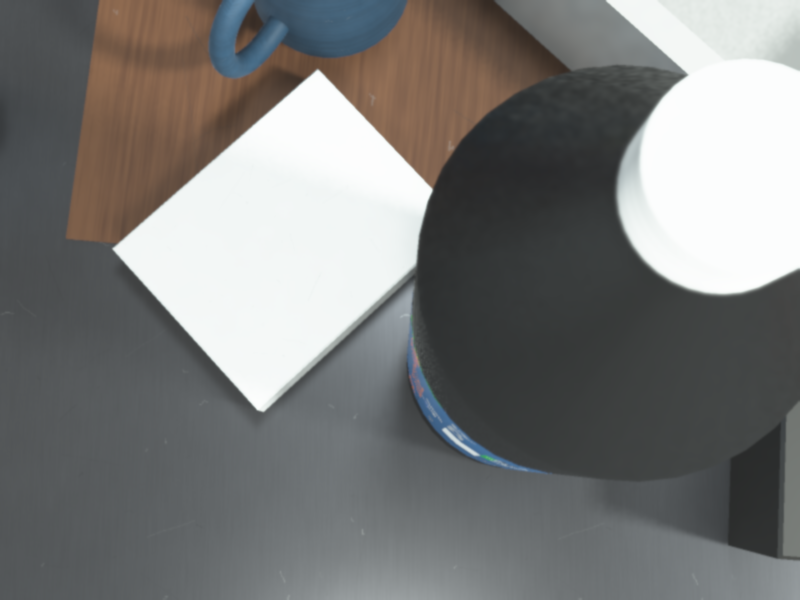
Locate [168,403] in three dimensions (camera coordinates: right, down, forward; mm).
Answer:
(-98, 44, 450)

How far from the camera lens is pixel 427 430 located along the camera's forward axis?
44.9 cm

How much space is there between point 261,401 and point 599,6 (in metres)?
0.20

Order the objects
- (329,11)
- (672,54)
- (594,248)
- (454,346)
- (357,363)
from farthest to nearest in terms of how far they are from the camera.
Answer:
1. (357,363)
2. (329,11)
3. (672,54)
4. (454,346)
5. (594,248)

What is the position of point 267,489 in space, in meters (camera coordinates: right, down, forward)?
(-0.055, 0.079, 0.445)

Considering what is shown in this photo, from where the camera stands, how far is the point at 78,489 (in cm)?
44.5

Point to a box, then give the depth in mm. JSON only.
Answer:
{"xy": [284, 240], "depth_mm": 439}

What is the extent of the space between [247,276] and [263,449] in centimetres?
7.3

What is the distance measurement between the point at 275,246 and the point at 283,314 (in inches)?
1.12

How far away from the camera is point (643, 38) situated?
397mm

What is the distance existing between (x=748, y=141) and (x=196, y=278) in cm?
32.0

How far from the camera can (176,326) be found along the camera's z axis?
0.46 meters

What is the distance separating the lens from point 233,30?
39.8cm

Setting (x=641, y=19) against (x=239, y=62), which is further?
(x=239, y=62)

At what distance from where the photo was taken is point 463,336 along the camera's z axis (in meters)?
0.21

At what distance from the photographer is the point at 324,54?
18.40 inches

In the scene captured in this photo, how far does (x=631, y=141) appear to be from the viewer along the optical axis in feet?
0.53

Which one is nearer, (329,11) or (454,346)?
(454,346)
